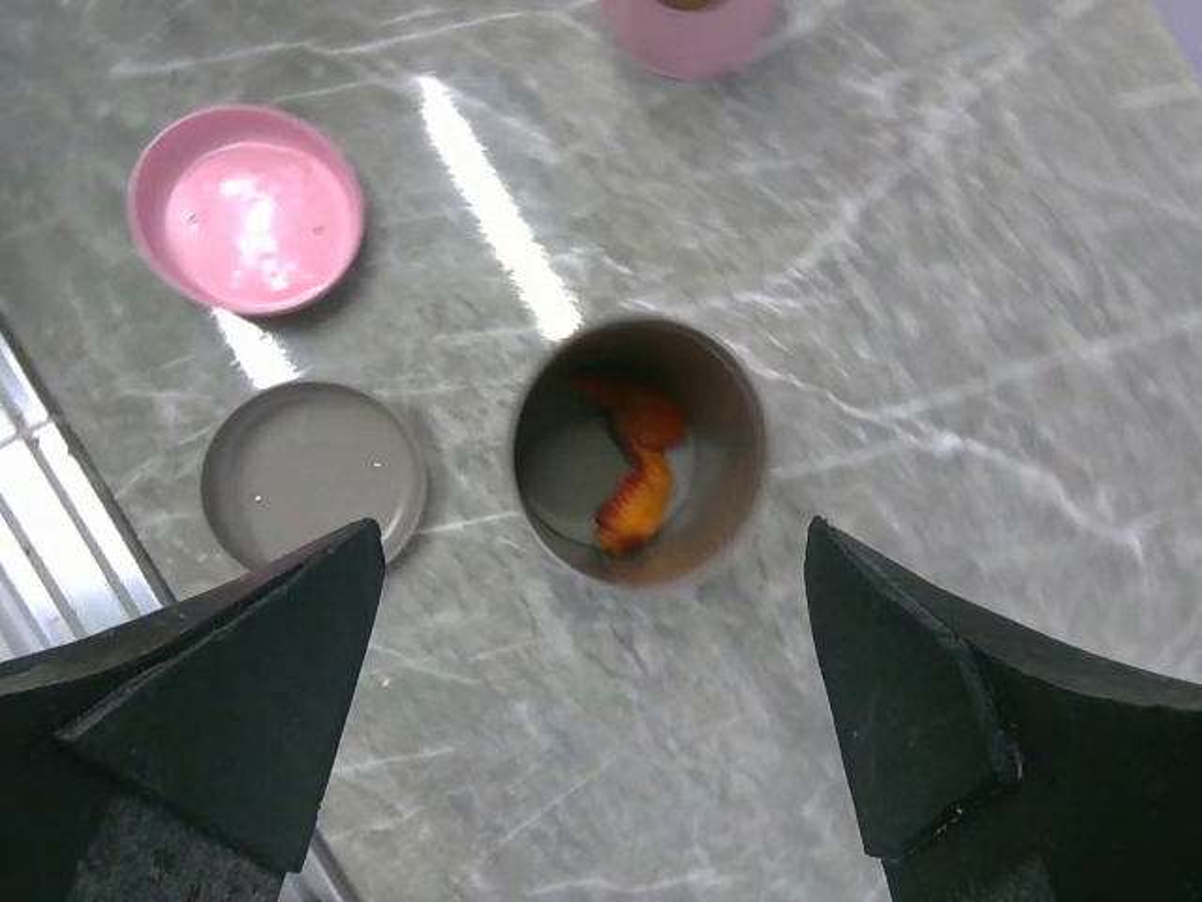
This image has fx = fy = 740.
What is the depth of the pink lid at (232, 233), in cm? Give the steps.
Physical size: about 11.2 cm
Endpoints: (196, 299), (297, 118)
Size in pixels = sqrt((297 - 196)^2 + (299 - 118)^2) = 207 px
Distance from the camera = focal length * physical size / size in pixels = 740 * 11.2 / 207 = 40.0 cm
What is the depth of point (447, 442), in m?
0.42
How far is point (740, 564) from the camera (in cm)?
43.9
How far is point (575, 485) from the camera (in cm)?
42.5
